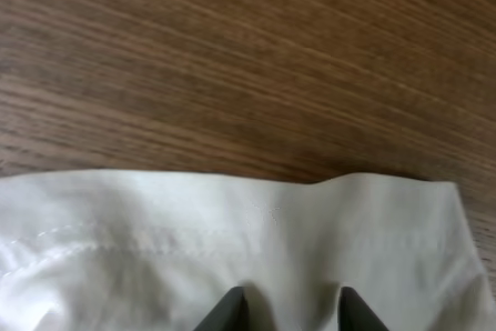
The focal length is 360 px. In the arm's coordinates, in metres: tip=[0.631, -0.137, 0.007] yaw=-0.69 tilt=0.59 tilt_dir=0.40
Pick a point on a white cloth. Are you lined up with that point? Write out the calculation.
White cloth: at (93, 258)
Going straight down, the gripper lands at: (283, 295)
Error right in the picture ≈ -0.051 m
Error up in the picture ≈ 0.013 m
Picture right, in the arm's axes = (cos(yaw), sin(yaw)) = (cos(-0.69), sin(-0.69)) = (0.771, -0.637)
Picture up, in the arm's axes = (-sin(yaw), cos(yaw)) = (0.637, 0.771)
Move = error right × picture right + error up × picture up = -0.051 × (0.771, -0.637) + 0.013 × (0.637, 0.771) = (-0.031, 0.043) m
Target = tip + move = (0.631, -0.137) + (-0.031, 0.043) = (0.600, -0.094) m
Distance to move = √((-0.031)² + 0.043²) = 0.053 m
Lined up (within 0.02 m)? 0.053 ≥ 0.02, so no
